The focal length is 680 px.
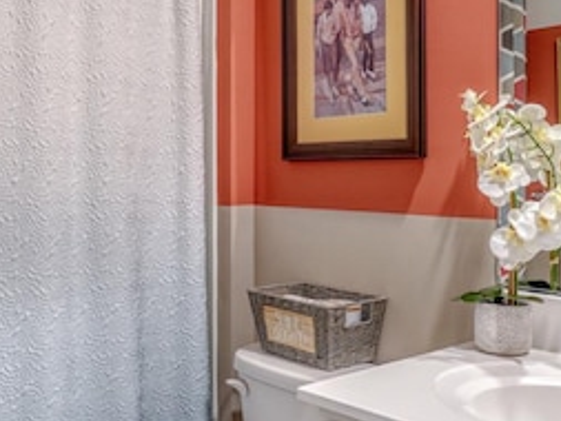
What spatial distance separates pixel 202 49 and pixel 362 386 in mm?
1191

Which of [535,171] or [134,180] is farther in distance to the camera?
[134,180]

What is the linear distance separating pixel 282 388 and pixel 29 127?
34.4 inches

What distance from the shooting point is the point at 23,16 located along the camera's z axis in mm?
1613

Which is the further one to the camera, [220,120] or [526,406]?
[220,120]

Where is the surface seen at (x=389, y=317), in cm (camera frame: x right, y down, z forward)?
(26, 26, 165)

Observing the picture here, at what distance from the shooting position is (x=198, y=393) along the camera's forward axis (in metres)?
1.95

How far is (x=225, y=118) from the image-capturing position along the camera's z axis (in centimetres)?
202

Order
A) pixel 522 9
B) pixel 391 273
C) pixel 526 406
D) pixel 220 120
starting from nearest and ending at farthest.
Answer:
pixel 526 406
pixel 522 9
pixel 391 273
pixel 220 120

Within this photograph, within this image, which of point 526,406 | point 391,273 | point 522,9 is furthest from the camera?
point 391,273

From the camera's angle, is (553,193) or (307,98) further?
(307,98)

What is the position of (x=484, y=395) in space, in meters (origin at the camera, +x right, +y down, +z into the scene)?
(0.34, 0.31, 1.16)

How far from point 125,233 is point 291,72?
64 cm

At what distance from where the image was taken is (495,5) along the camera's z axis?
1394 millimetres

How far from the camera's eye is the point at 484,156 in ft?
4.31

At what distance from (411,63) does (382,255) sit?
47 centimetres

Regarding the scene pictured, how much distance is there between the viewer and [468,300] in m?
1.35

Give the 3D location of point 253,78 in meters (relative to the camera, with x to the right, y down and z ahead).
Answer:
(-0.08, -0.40, 2.04)

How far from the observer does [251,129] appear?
2.04 m

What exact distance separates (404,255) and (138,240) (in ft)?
2.32

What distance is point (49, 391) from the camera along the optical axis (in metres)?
1.67

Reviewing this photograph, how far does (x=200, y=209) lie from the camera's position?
1.94 meters

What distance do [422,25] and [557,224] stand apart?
0.57 metres
